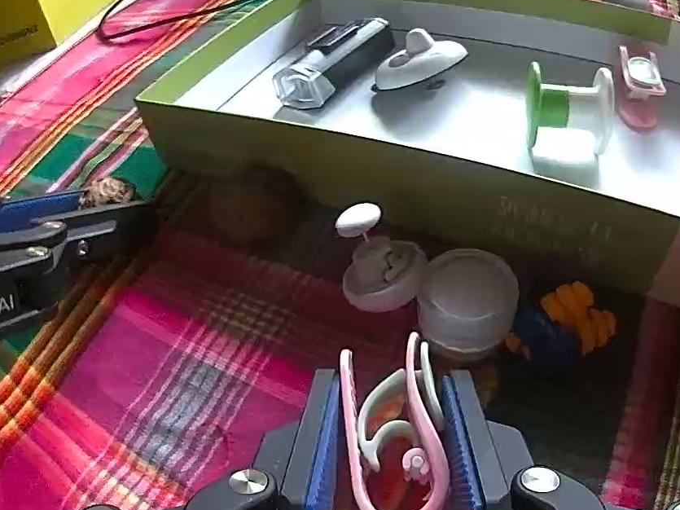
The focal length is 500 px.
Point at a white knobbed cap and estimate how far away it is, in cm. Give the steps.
Position in the image: (383, 268)
Edges: (351, 259), (423, 252)
Size in pixels = sqrt((423 - 351)^2 + (259 - 252)^2) = 72 px
Real size: about 2.1 cm
Depth = focal length * real size / size in pixels = 500 * 2.1 / 72 = 14.6 cm
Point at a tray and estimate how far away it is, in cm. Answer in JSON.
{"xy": [472, 186], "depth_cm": 13.9}
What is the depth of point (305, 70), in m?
0.206
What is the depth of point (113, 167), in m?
0.217
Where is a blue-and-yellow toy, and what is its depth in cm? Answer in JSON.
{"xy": [562, 325], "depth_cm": 12.2}
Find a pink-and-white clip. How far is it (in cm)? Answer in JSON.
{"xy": [399, 447], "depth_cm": 11.7}
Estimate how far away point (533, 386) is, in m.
0.129
